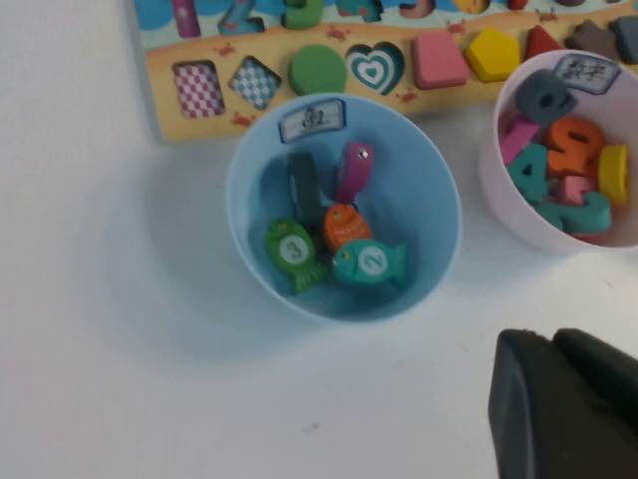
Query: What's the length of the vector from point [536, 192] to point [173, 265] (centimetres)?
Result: 20.5
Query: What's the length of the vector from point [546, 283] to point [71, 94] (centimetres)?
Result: 28.1
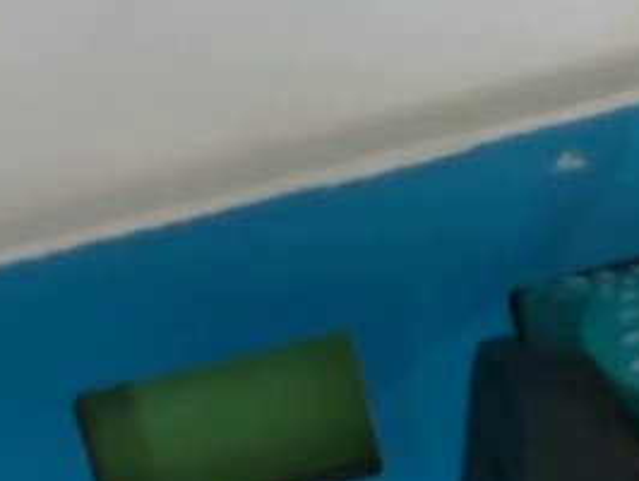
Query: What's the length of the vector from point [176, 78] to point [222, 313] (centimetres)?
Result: 2.0
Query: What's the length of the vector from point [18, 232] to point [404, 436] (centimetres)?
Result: 3.7
